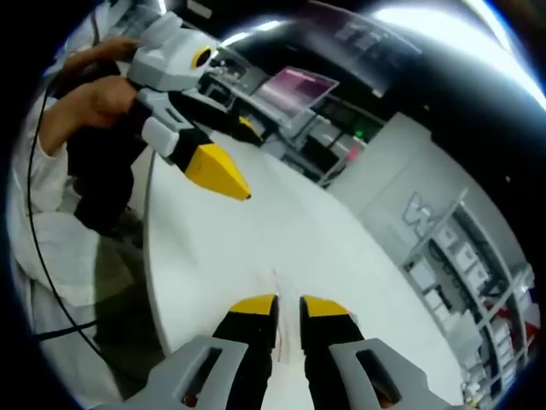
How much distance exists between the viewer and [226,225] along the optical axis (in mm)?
185

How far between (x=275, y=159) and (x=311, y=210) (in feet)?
1.124

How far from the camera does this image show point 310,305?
0.292 ft

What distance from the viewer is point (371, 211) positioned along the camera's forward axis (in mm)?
2677

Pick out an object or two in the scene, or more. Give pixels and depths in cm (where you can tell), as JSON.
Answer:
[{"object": "bag", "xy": [275, 286], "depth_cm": 16.5}, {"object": "black cable", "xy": [36, 237]}]

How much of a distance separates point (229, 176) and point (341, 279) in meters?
0.252

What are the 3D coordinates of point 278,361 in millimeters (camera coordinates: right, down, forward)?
(-4, 108, 98)

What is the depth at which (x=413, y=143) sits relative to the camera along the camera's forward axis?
2.296m

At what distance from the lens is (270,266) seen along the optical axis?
18.6 centimetres

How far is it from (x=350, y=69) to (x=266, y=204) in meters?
0.605

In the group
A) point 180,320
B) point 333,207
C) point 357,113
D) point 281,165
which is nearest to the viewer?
point 180,320

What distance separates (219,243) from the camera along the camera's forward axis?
15.7cm

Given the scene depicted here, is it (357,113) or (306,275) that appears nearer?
(306,275)

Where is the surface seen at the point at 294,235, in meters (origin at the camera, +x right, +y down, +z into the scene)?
(0.016, 0.037, 0.290)

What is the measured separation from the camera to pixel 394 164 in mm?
2478

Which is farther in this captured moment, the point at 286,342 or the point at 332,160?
the point at 332,160

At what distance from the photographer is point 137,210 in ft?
2.827

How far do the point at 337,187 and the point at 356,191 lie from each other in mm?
337
